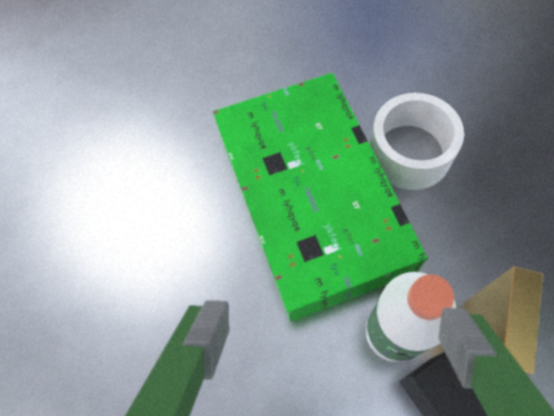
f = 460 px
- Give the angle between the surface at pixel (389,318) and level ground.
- ~61°.
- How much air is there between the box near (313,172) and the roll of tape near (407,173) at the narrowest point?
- ~0.3 inches.
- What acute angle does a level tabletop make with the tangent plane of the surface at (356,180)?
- ~0°.
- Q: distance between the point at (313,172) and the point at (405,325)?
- ~7.7 inches.
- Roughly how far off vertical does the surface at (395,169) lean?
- ~0°.
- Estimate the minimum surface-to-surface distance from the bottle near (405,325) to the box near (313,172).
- ~0.6 inches.
